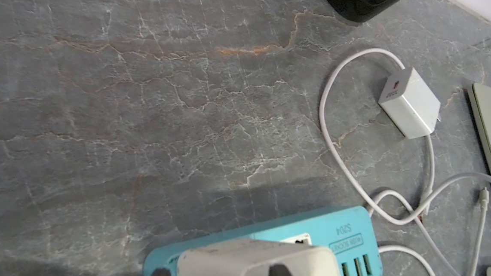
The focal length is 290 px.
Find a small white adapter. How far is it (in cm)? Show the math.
Position in the image: (408, 100)
Opposite edges: (391, 119), (430, 89)
Apparent span = sqrt((430 - 391)^2 + (119 - 89)^2) = 49 px
Physical span: about 5.0 cm
Depth = focal length * physical span / apparent span = 290 * 5.0 / 49 = 29.6 cm
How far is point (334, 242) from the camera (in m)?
0.191
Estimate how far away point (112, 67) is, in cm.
18.6
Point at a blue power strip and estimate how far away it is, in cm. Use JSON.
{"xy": [336, 227], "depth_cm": 19.6}
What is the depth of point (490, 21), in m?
0.575
